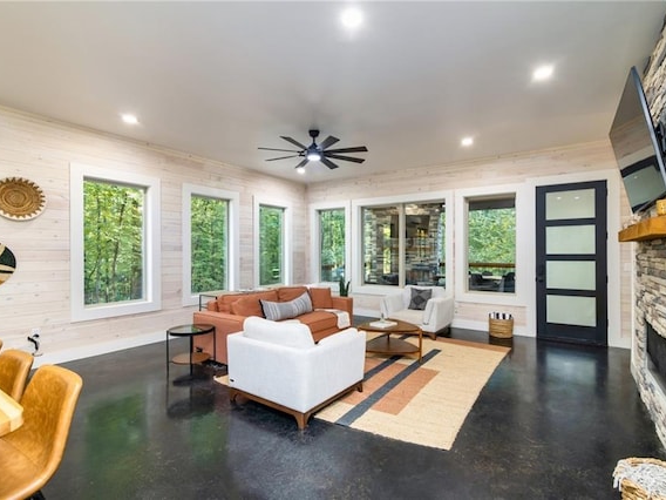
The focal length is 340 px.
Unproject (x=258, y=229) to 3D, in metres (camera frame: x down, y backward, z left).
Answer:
(-0.41, -6.88, 1.48)

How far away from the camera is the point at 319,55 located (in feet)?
9.32

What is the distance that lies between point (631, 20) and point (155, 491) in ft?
14.4

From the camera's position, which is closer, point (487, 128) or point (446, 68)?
point (446, 68)

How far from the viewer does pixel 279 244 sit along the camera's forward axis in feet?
25.1

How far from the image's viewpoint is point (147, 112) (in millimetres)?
4042

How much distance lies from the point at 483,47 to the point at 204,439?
3.70 meters

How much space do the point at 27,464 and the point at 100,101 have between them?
12.0 ft

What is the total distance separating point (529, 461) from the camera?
7.36 feet

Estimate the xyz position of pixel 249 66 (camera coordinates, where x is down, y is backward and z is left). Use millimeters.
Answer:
(-1610, -3028, 731)

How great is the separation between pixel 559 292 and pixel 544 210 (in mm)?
1305

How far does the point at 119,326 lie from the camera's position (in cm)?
487

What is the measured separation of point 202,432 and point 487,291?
16.7 ft

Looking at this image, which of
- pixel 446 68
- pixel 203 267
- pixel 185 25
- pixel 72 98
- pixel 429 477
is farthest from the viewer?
pixel 203 267

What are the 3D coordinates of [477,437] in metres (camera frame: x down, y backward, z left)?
(1.41, -2.54, -1.09)

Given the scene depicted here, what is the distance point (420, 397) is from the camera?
320cm

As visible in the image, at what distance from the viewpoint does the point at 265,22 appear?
245 centimetres

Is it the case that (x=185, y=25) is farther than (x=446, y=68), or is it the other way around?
(x=446, y=68)

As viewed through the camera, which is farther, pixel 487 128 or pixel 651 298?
pixel 487 128

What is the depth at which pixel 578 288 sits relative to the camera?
508cm

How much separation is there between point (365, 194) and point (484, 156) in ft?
8.08

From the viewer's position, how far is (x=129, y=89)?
3.50m

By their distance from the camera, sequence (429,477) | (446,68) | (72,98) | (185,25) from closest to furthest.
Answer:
(429,477)
(185,25)
(446,68)
(72,98)
